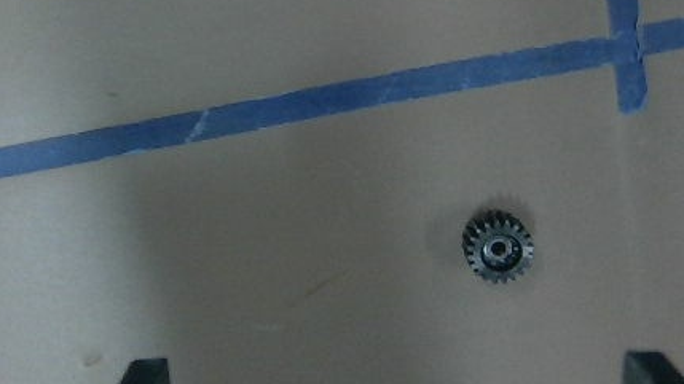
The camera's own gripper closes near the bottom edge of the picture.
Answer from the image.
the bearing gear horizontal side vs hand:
right
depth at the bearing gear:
9.5 inches
